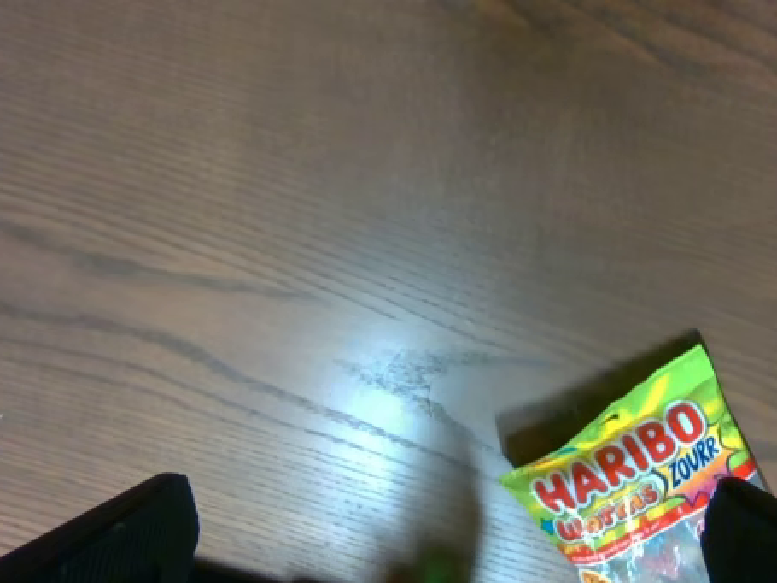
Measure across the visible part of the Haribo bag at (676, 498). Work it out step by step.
Physical size ≈ 12.3 cm
Endpoints: (578, 566), (747, 450)
Size in the image = √((747 - 578)² + (566 - 450)²) = 205 px
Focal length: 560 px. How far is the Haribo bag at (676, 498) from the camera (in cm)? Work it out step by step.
Distance from the camera = focal length × physical size / size in the image = 560 × 12.3 / 205 = 33.6 cm
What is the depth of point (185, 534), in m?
0.094
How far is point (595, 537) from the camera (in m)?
0.329
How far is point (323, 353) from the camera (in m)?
0.348
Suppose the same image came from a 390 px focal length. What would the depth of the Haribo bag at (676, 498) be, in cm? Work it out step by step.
Distance from the camera = focal length × physical size / size in the image = 390 × 12.3 / 205 = 23.4 cm
